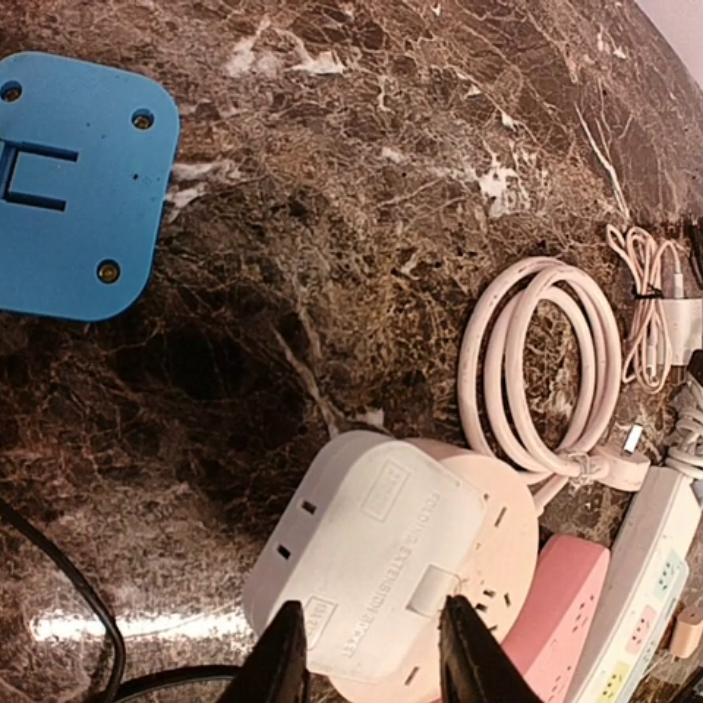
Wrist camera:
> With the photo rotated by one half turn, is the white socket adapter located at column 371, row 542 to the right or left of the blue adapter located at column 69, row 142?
Left
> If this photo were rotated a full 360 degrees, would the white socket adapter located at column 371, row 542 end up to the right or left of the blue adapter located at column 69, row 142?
Right
